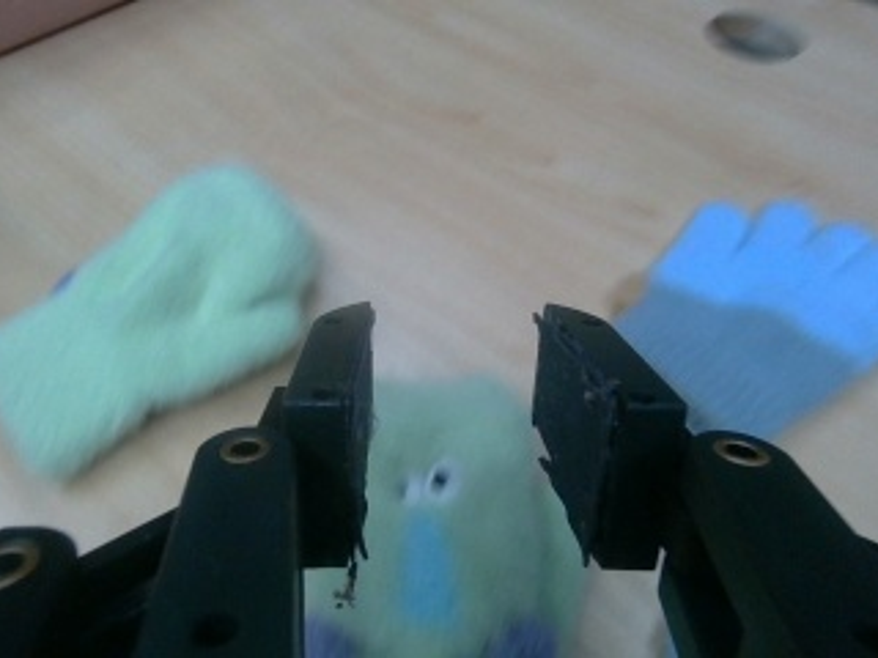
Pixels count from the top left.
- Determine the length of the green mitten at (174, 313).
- 4.2 inches
